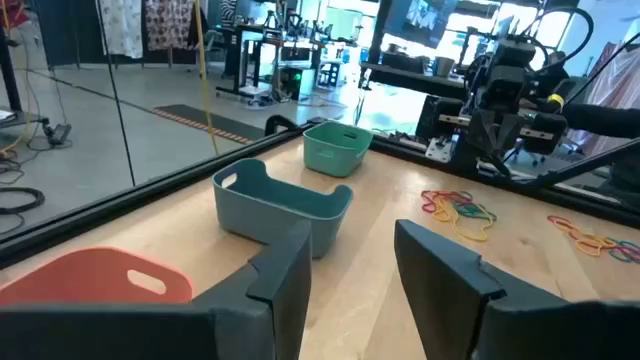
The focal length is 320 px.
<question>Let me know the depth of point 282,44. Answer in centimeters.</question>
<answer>426.5 centimetres.</answer>
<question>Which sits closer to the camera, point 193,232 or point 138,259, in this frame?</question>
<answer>Point 138,259.</answer>
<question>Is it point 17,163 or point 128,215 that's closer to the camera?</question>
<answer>Point 128,215.</answer>
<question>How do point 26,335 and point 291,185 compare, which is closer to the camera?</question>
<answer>Point 26,335.</answer>
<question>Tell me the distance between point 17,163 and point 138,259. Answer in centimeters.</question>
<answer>255.0 centimetres.</answer>
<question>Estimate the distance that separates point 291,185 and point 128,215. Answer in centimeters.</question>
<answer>19.5 centimetres.</answer>
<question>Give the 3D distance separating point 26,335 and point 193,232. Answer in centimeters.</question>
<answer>35.1 centimetres.</answer>
